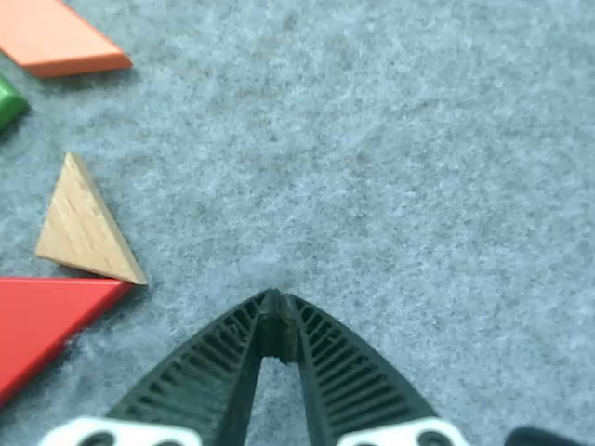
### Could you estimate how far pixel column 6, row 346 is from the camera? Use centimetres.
Around 12.2 centimetres.

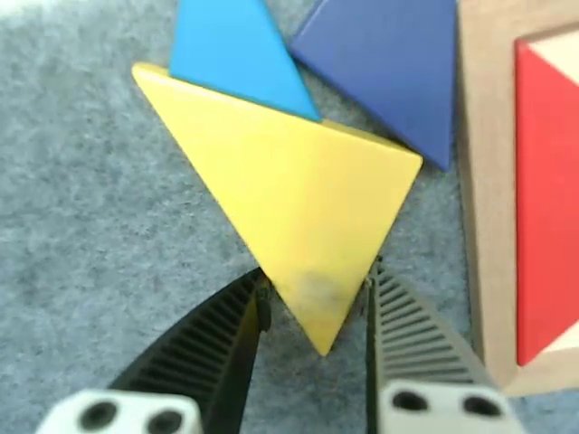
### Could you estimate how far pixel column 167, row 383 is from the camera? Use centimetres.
Around 8.3 centimetres.

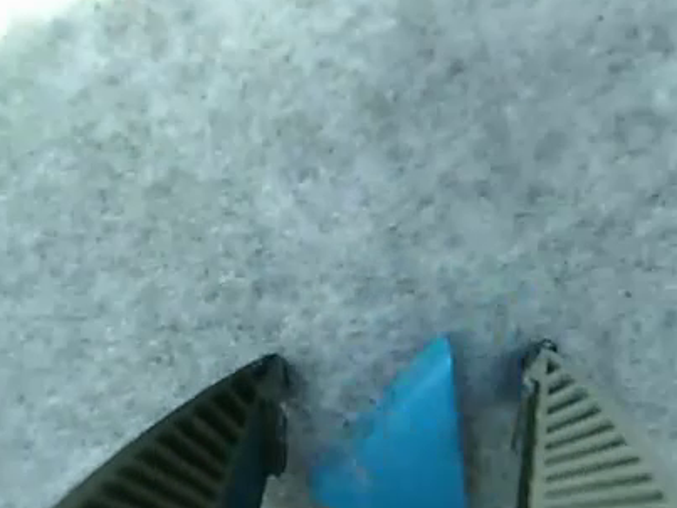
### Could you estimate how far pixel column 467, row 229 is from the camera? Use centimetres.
Around 10.8 centimetres.

